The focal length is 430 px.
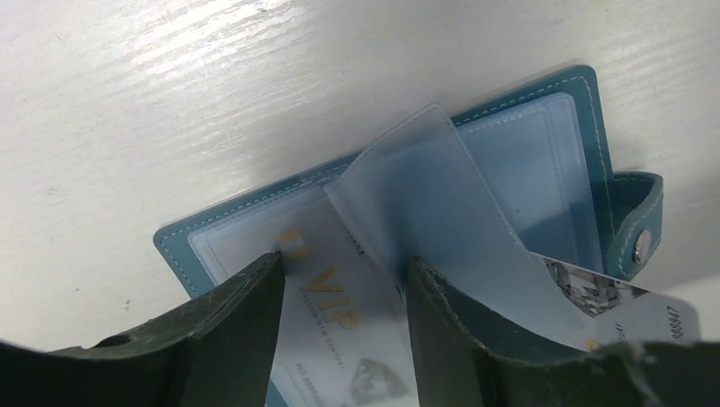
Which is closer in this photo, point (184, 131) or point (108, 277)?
point (184, 131)

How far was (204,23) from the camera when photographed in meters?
0.126

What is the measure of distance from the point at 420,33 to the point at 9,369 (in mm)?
124

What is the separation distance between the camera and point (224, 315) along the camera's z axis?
0.087 meters

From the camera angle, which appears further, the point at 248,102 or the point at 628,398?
the point at 248,102

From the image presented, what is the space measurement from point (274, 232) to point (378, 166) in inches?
1.67

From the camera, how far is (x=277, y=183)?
5.75 inches

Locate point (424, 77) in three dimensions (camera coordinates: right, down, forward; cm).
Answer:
(2.0, -4.0, 13.5)

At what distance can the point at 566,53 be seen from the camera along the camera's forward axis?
0.133 metres

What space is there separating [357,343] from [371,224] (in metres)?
0.050

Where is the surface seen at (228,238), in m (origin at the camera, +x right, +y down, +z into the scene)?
(-0.047, 0.012, 0.149)

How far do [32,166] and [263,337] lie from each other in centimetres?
10.1

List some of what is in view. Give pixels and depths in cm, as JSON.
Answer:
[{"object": "card", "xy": [652, 316], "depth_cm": 11.6}]

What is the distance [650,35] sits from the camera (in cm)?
13.1

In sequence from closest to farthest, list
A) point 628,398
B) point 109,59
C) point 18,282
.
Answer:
point 628,398
point 109,59
point 18,282

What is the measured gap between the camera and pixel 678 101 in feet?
0.459

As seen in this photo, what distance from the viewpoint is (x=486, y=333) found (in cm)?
7.7

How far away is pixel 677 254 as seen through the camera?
0.536ft
